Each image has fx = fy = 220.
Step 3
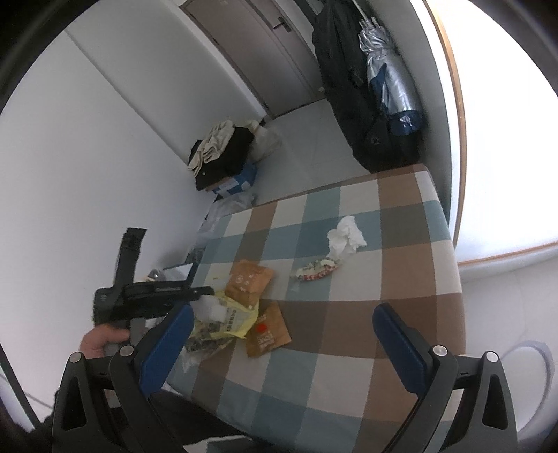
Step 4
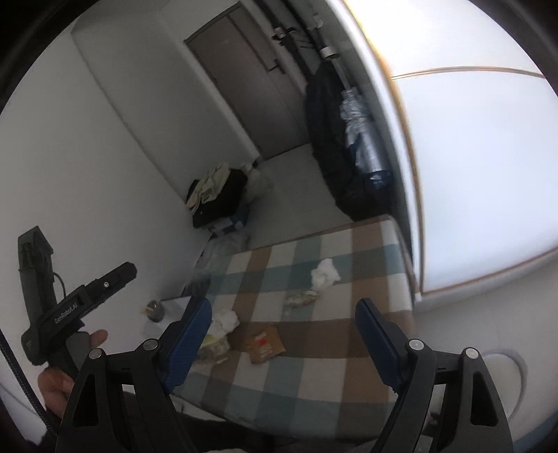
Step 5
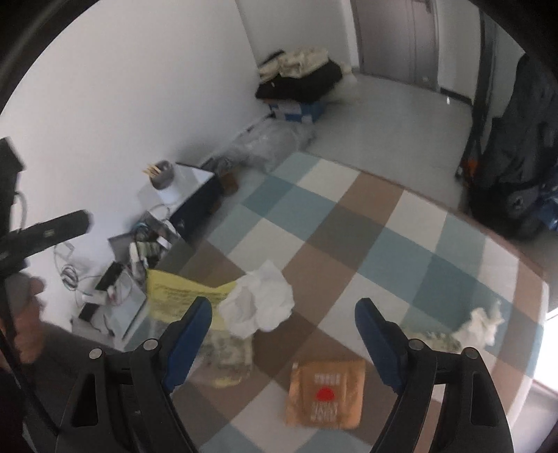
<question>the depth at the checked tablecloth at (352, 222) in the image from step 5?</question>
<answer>0.227 m</answer>
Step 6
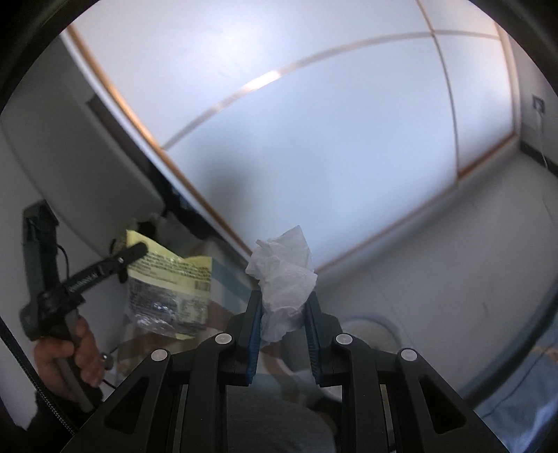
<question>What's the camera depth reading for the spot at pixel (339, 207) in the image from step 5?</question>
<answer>0.242 m</answer>
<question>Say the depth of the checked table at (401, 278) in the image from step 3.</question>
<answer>0.207 m</answer>
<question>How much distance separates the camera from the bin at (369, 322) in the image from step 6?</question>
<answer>0.420 m</answer>
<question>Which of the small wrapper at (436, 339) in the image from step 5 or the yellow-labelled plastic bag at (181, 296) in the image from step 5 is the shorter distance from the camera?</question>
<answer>the small wrapper</answer>
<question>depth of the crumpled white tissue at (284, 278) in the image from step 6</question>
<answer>0.119 m</answer>
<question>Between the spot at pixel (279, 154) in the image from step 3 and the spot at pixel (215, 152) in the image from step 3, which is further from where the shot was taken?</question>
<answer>the spot at pixel (279, 154) in the image from step 3</answer>
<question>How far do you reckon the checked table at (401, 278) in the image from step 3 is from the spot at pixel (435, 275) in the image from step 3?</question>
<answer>0.040 m</answer>
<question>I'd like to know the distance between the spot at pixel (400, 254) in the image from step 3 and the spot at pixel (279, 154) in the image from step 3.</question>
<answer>1.527 m</answer>
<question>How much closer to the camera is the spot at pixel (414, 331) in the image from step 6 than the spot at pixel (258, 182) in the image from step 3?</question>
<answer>0.959 m</answer>
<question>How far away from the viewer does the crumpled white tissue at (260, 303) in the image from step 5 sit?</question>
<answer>0.175 m</answer>
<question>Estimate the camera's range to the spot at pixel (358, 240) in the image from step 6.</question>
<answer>0.656 m</answer>
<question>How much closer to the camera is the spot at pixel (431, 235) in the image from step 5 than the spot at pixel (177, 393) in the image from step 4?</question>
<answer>0.131 m</answer>
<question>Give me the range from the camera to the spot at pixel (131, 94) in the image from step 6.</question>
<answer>0.264 m</answer>
